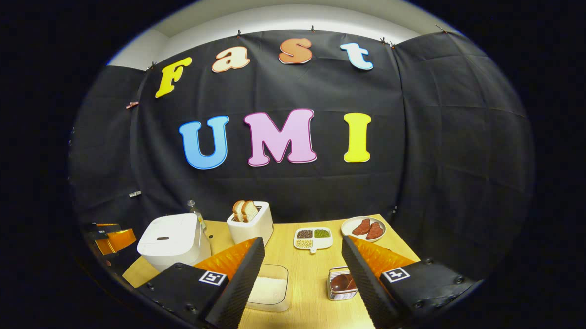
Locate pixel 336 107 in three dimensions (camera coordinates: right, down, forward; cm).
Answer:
(22.8, -35.2, 78.3)

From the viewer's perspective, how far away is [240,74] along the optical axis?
711 mm

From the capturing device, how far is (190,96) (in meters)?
0.692

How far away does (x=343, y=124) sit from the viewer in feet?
2.622

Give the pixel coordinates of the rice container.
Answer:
(269, 288)

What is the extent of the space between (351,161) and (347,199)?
0.255m

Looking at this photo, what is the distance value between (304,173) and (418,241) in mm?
928

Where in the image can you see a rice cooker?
(172, 242)

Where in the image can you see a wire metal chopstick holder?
(342, 284)

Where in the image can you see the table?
(310, 303)

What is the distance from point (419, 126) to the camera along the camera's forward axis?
2.380 feet

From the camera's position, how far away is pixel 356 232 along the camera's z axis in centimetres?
57.6

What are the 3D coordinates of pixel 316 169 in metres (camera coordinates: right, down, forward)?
(0.123, 0.032, 0.825)

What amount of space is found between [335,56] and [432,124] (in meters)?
0.750

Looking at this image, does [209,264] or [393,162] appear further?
[393,162]

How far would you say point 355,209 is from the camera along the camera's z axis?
87.8 centimetres

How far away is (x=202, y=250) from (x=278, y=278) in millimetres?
262

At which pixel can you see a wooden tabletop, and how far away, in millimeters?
[310, 263], 444 millimeters

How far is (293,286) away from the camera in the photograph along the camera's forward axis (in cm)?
33.9

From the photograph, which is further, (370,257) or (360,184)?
(360,184)

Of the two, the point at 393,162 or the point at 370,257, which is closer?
the point at 370,257

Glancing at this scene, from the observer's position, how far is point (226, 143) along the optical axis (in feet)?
2.530

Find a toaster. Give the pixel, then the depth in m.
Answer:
(251, 224), 0.504 m
